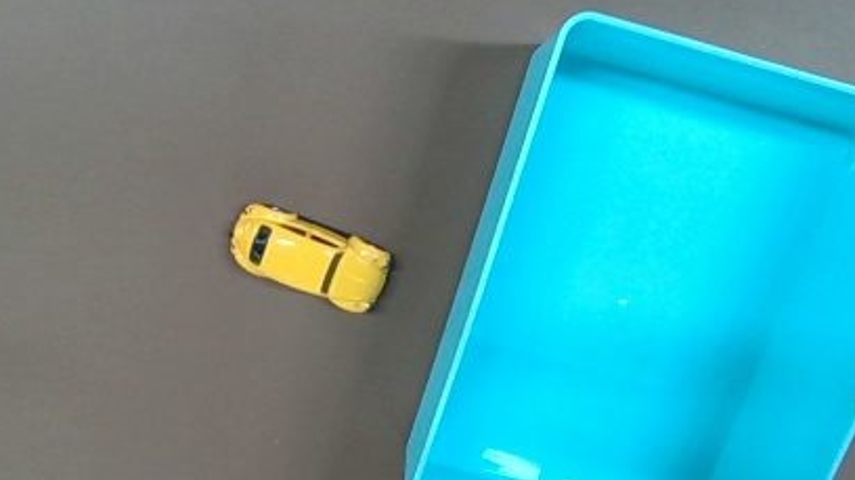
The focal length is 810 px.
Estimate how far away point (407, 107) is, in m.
0.529
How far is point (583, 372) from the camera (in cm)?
56.9
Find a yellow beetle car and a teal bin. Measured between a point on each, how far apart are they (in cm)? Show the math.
Yellow beetle car: at (281, 248), depth ≈ 52.9 cm
Teal bin: at (715, 229), depth ≈ 53.9 cm
Difference across the image ≈ 28.9 cm
Depth difference = 53.9 - 52.9 = 1.0 cm
Straight-line distance = sqrt(difference across the image^2 + depth difference^2) = sqrt(28.9^2 + 1.0^2) = 28.9 cm
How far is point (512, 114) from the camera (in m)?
0.526
